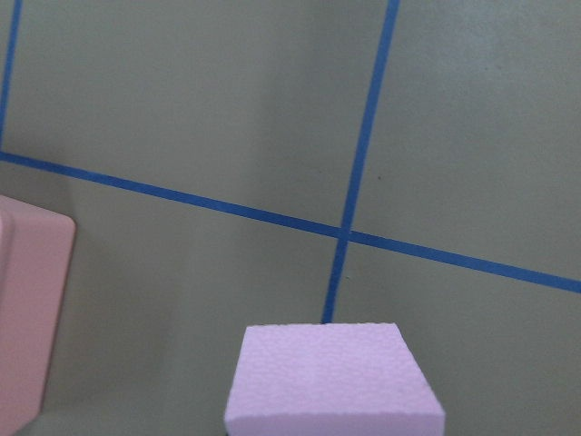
Estimate the camera's range to the point at <428, 163>. Report lengths in millimeters.

372 mm

What is the distance between the camera and the point at <276, 330> in millimeters?

149 mm

Am I right that the point at <436, 34> is closer to the camera than the point at <297, 386>, or not?

No

distance from camera to the point at <181, 60> in millimeters?

418 mm

Checking: how far is the point at <428, 163> from the point at <276, 330> in millimeters?

271 mm

I need to know if the point at <34, 247> is closer than 300 mm to the camera.

No

